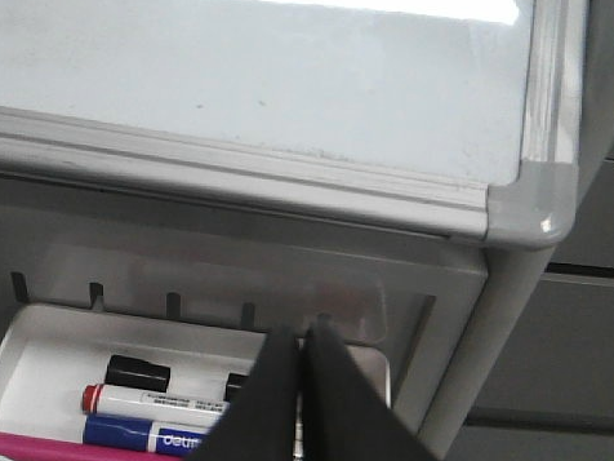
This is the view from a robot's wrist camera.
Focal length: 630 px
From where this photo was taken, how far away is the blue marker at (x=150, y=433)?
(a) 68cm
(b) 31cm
(b)
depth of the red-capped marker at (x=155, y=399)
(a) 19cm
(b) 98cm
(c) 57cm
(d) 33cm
(d)
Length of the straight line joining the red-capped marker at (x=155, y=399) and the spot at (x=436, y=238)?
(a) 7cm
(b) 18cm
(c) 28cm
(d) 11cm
(b)
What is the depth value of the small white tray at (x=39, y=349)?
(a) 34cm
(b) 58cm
(a)
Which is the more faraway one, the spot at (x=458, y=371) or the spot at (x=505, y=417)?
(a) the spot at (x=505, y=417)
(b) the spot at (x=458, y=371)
(a)
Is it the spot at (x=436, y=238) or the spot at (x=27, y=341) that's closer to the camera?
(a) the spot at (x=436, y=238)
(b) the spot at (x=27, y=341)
(a)
